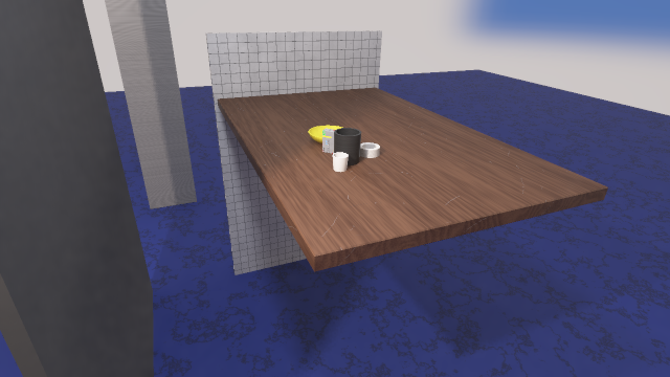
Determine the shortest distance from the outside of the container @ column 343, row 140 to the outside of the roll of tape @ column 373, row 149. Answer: 1.5 cm
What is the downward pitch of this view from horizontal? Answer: 26 deg
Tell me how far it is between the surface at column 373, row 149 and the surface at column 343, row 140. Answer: 9.1 cm
